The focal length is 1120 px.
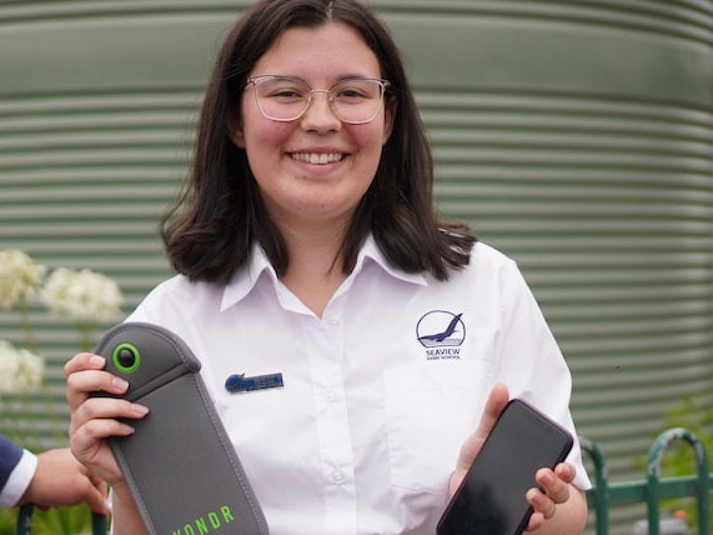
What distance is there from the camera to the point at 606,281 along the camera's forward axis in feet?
21.3

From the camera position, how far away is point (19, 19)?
597cm

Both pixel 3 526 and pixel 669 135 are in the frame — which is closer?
pixel 3 526

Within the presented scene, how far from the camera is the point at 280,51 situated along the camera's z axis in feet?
6.26

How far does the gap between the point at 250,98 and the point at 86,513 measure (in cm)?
231

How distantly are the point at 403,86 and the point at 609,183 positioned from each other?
4.66 metres

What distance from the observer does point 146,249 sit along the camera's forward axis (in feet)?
19.4

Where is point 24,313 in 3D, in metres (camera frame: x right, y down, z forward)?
(-1.32, 0.18, 4.42)

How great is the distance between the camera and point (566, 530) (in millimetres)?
1882

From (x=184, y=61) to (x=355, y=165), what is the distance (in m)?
4.05

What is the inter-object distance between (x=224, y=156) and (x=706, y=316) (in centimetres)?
578

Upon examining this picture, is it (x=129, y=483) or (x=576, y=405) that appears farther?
(x=576, y=405)

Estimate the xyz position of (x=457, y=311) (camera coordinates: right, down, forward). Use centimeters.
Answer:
(17, 8, 192)

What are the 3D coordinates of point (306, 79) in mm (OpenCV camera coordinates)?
(-84, -317, 1887)

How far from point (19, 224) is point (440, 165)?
232 cm

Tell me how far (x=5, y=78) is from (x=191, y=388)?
4758 millimetres

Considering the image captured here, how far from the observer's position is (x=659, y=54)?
661 cm

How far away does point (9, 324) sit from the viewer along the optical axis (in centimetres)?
607

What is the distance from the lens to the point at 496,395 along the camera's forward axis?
1.74 meters

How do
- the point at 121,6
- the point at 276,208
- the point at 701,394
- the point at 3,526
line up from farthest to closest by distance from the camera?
the point at 701,394, the point at 121,6, the point at 3,526, the point at 276,208

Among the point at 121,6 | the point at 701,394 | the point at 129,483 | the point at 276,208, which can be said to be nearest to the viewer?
the point at 129,483

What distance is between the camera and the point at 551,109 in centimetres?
627

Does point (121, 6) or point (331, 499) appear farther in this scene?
point (121, 6)
